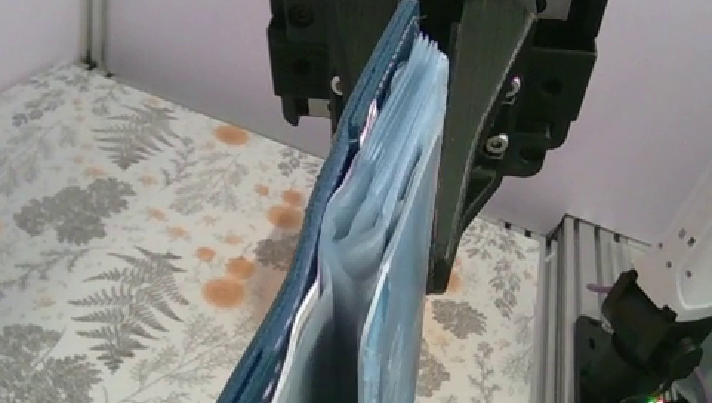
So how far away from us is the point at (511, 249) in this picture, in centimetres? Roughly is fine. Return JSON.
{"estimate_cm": 81}
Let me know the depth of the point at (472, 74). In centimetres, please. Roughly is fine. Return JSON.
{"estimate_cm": 17}
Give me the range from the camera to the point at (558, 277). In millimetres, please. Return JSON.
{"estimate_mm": 803}
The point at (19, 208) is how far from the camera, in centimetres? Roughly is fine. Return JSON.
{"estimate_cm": 65}
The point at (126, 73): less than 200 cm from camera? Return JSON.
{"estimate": true}
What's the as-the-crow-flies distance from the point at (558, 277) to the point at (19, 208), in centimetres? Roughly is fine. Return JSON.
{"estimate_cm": 62}
